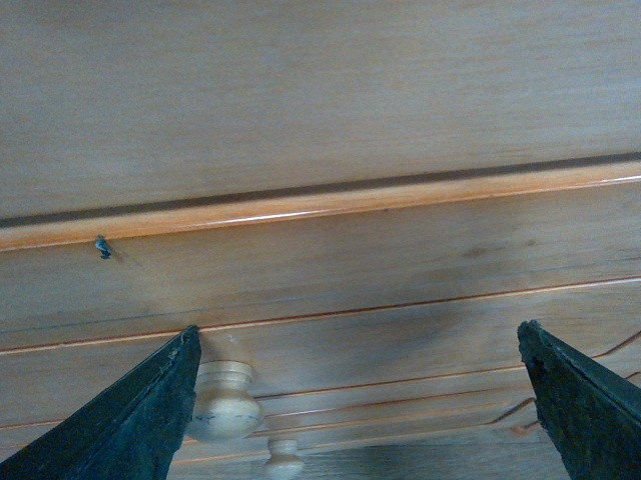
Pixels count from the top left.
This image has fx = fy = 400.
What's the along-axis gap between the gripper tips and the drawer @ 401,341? 0.9cm.
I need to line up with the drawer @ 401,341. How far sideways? Right 1.5cm.
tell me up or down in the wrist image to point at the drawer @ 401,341 Down.
